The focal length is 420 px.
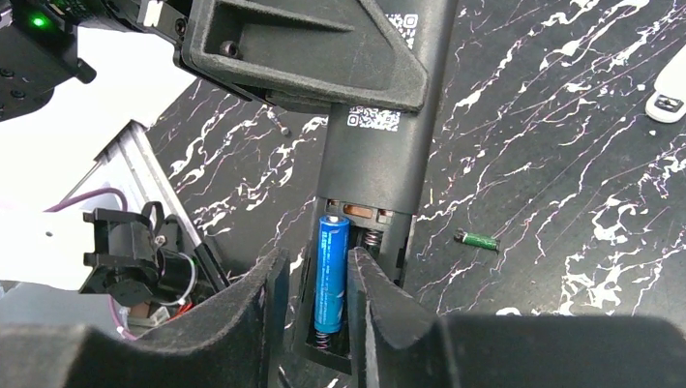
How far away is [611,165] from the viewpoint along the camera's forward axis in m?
0.379

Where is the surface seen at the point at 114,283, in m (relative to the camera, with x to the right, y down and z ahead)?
(-0.224, 0.088, 0.403)

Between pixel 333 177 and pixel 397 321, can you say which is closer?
pixel 397 321

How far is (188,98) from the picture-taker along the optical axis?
667 mm

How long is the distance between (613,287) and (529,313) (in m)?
0.069

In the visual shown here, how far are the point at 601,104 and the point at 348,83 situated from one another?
36.0cm

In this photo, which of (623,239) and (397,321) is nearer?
(397,321)

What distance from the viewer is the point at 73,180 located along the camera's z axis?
702 millimetres

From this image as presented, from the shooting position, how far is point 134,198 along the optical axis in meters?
0.633

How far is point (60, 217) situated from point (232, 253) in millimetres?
188

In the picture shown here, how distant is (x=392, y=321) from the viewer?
0.080 metres

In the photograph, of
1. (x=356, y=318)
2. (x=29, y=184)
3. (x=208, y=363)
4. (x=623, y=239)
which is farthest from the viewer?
(x=29, y=184)

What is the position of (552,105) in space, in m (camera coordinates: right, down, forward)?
(0.210, -0.088, 0.422)

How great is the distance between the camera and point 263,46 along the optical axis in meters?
0.153

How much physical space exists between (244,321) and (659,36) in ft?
1.597

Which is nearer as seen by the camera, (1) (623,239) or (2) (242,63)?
(2) (242,63)

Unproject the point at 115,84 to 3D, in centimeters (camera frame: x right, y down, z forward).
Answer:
(-34.9, -16.7, 63.9)

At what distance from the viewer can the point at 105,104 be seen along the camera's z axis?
25.63 inches

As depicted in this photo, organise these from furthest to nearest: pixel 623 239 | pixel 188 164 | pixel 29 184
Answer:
1. pixel 29 184
2. pixel 188 164
3. pixel 623 239

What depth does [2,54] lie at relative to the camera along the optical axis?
19.5 centimetres

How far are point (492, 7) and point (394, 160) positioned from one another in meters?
0.439

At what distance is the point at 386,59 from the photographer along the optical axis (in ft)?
0.458

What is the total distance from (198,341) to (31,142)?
28.19 inches
